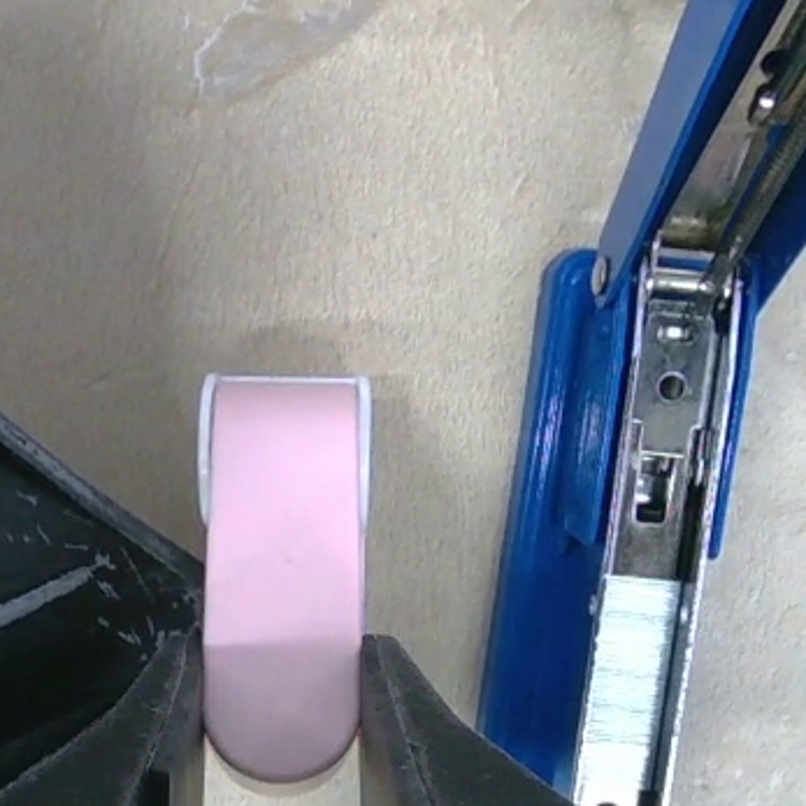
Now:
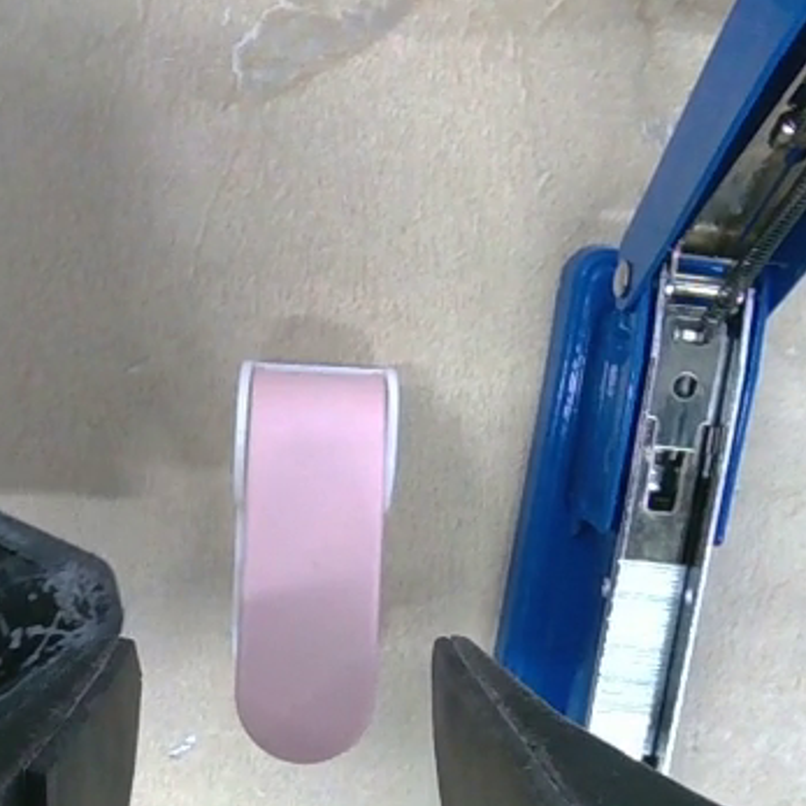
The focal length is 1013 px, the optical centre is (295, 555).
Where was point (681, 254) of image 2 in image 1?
[661, 247]
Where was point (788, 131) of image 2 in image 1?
[766, 105]
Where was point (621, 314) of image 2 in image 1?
[601, 314]
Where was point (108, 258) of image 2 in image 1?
[68, 272]
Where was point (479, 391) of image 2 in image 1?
[458, 404]
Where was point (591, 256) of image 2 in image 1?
[570, 259]
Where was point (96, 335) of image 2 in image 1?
[57, 352]
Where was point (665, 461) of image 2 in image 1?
[655, 470]
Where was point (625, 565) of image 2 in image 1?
[613, 581]
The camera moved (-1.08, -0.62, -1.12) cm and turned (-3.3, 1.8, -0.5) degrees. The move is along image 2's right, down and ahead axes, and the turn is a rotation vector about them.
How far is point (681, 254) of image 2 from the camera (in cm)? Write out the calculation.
In image 1: (661, 247)
Lens distortion: small
Without the rotation = (661, 247) rotated by (3.3, -1.8, 0.5) degrees = (635, 189)
Shift in y = 189 - 254 = -65 px
Pixels from centre = 189 - 555 = -366 px
Depth = (focal length * move down - pixels from centre * move ahead) / shift = (1013 * (-0.62) - (-366) * (-1.12)) / (-65) = (-628.06 - 409.92) / (-65) = -1037.98 / (-65) = 16.0 cm
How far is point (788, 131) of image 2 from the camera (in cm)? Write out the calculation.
In image 1: (766, 105)
Lens distortion: small
Without the rotation = (766, 105) rotated by (3.3, -1.8, 0.5) degrees = (744, 44)
Shift in y = 44 - 131 = -87 px
Pixels from centre = 44 - 555 = -511 px
Depth = (focal length * move down - pixels from centre * move ahead) / shift = (1013 * (-0.62) - (-511) * (-1.12)) / (-87) = (-628.06 - 572.32) / (-87) = -1200.38 / (-87) = 13.8 cm
